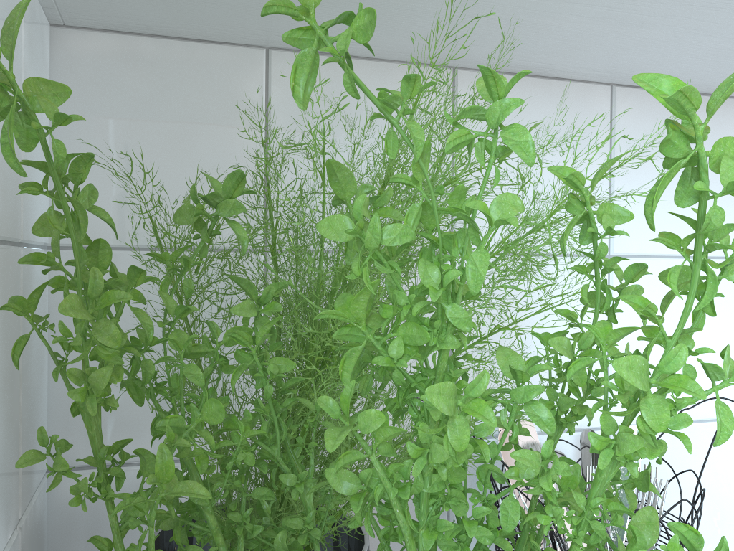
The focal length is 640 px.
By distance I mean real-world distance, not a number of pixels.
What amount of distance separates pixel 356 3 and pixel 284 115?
136 mm

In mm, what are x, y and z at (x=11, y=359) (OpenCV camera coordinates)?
(-210, 57, 395)

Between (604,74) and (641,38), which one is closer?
(641,38)

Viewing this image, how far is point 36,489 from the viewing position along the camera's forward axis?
494 millimetres

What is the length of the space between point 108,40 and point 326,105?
20 cm

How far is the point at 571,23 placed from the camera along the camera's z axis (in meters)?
0.52

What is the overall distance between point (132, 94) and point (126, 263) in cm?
15

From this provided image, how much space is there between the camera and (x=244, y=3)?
19.0 inches

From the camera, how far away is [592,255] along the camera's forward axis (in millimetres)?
202

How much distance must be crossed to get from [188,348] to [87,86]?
0.42m

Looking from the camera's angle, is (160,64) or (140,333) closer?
(140,333)

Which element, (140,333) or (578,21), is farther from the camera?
(578,21)

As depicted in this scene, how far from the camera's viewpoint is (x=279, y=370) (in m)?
0.21

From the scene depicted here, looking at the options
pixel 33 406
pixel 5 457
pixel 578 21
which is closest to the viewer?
pixel 5 457

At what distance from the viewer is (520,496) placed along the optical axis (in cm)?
59

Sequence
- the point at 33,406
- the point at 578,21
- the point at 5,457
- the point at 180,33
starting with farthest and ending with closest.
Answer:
1. the point at 180,33
2. the point at 578,21
3. the point at 33,406
4. the point at 5,457

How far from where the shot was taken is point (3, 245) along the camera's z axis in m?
0.38

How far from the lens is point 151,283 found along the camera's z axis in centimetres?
55

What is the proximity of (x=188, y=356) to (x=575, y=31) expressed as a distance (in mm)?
470

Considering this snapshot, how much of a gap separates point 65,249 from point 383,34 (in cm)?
33

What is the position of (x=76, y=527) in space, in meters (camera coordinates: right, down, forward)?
(-0.23, 0.22, 0.54)

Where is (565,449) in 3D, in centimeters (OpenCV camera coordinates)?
(23, 19, 67)

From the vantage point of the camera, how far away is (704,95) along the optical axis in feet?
2.36
